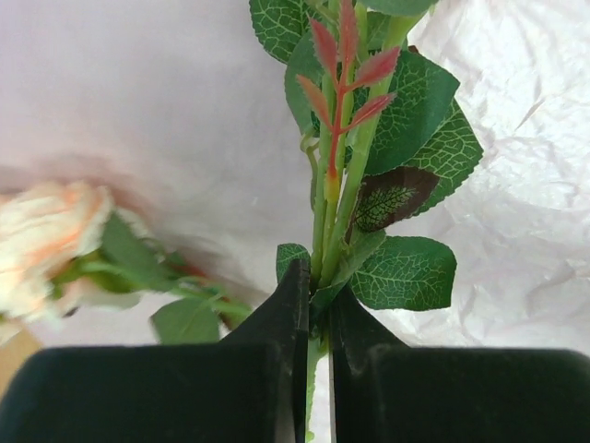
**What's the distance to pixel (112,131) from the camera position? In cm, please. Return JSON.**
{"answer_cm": 20.2}

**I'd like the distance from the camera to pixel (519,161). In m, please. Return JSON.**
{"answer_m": 0.164}

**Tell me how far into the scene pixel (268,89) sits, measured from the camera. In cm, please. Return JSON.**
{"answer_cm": 17.5}

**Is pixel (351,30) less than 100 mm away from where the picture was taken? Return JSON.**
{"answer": true}

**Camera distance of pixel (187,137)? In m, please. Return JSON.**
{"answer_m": 0.194}

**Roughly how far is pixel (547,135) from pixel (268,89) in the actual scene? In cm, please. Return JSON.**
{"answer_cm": 12.0}

